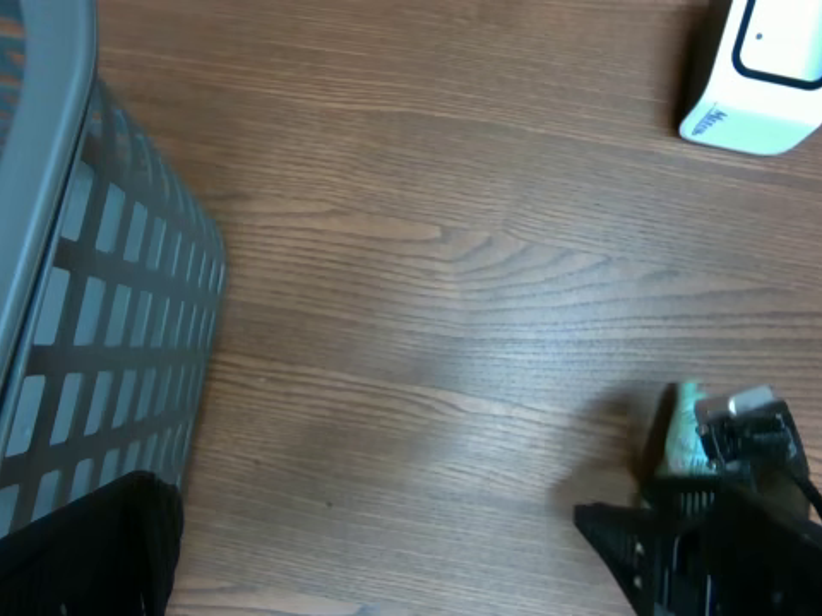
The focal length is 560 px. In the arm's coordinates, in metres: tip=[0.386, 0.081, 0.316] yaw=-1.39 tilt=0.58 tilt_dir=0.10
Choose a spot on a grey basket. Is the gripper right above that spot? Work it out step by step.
Grey basket: pixel (33, 373)
Going straight down, the gripper lands at: (415, 406)
Error right in the picture ≈ -0.123 m
Error up in the picture ≈ 0.021 m
Picture right, in the arm's axes = (cos(yaw), sin(yaw)) = (cos(-1.39), sin(-1.39)) = (0.180, -0.984)
Picture up, in the arm's axes = (-sin(yaw), cos(yaw)) = (0.984, 0.180)
Move = error right × picture right + error up × picture up = -0.123 × (0.180, -0.984) + 0.021 × (0.984, 0.180) = (-0.001, 0.125) m
New position = tip + move = (0.386, 0.081) + (-0.001, 0.125) = (0.385, 0.206) m
Length of the move = √((-0.001)² + 0.125²) = 0.125 m
Lined up (within 0.02 m)? 0.125 ≥ 0.02, so no
